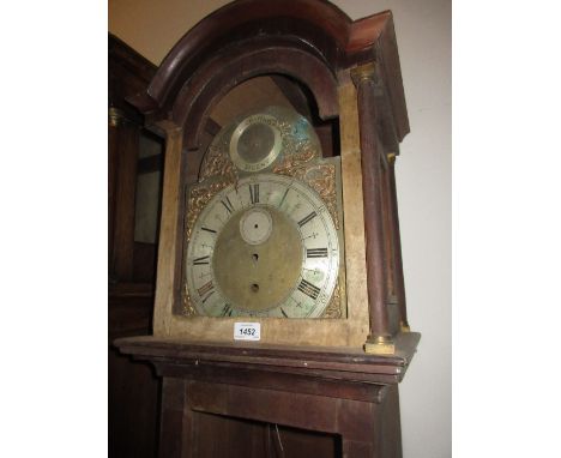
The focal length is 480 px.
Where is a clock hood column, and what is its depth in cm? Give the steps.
Position in the image: (373, 210)
Edge pixels: (366, 66), (380, 351)
Size in the image = √((380 - 366)² + (351 - 66)²) = 285 px
True size ≈ 45.0 cm
Distance = focal length · true size / size in the image = 480 · 45.0 / 285 = 75.8 cm
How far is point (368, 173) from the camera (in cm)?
76.8
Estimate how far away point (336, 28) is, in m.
0.800
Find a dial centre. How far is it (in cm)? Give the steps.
Position in the image: (258, 259)
Edge pixels: (246, 311), (270, 206)
Size in the image = √((270 - 246)² + (311 - 206)²) = 108 px
True size ≈ 19.7 cm
Distance = focal length · true size / size in the image = 480 · 19.7 / 108 = 87.6 cm
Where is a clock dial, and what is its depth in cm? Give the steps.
Position in the image: (263, 251)
Edge pixels: (186, 279), (333, 226)
Size in the image = √((333 - 186)² + (279 - 226)²) = 156 px
True size ≈ 29.0 cm
Distance = focal length · true size / size in the image = 480 · 29.0 / 156 = 89.2 cm
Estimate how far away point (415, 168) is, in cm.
113.9
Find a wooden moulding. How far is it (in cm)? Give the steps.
Position in the image: (276, 363)
Edge pixels: (120, 349), (405, 371)
Size in the image = √((405 - 120)² + (371 - 349)²) = 286 px
True size ≈ 45.2 cm
Distance = focal length · true size / size in the image = 480 · 45.2 / 286 = 75.9 cm
